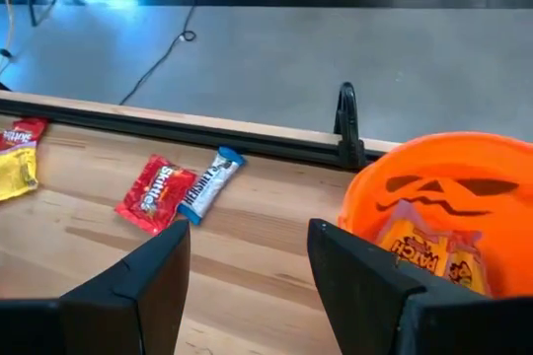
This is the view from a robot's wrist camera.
L/R of the yellow candy pack at pixel (10, 167) w.r.t. gripper = Left.
fingertips to the orange bucket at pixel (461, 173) = 0.213 meters.
forward reach from the jaw tips to the yellow candy pack at pixel (10, 167) = 0.310 meters.
